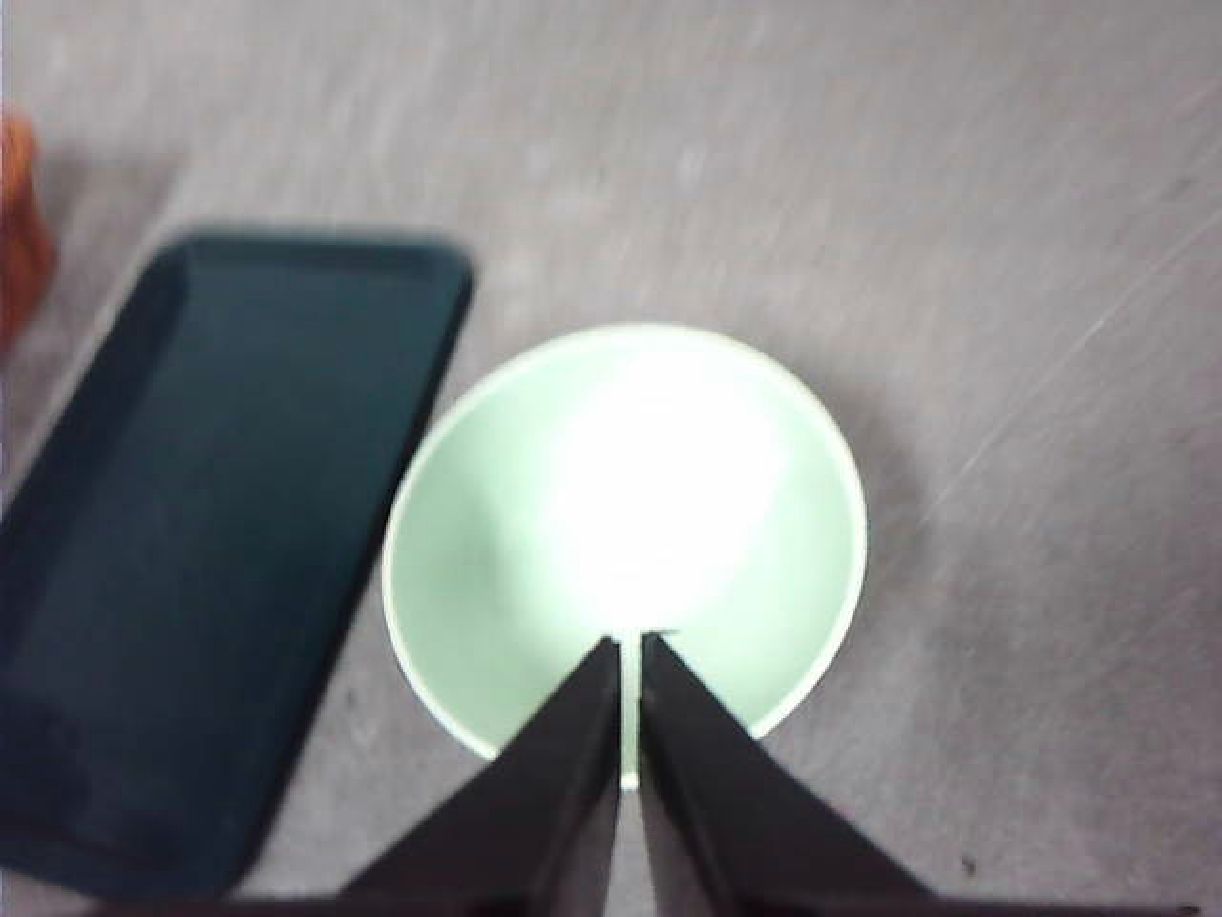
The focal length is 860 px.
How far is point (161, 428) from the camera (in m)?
0.35
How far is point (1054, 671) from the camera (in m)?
0.25
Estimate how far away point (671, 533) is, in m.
0.30
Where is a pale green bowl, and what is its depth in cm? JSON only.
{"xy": [638, 478], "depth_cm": 30.8}
